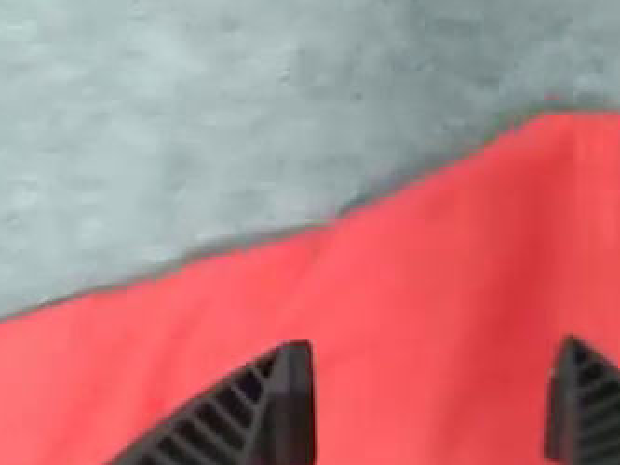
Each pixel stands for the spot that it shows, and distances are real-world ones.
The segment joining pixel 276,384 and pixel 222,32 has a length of 8.5 in.
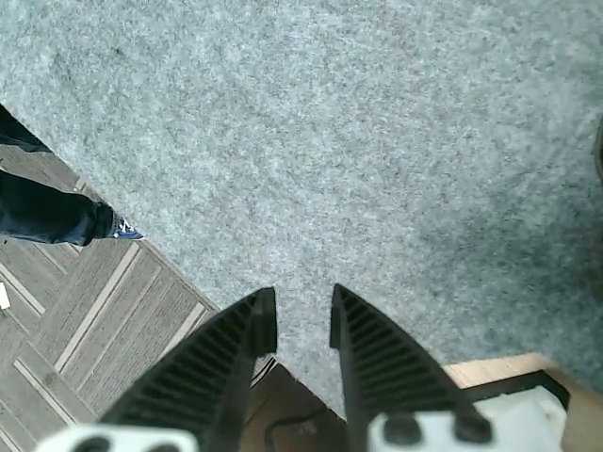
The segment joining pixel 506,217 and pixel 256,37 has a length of 6.0 in.
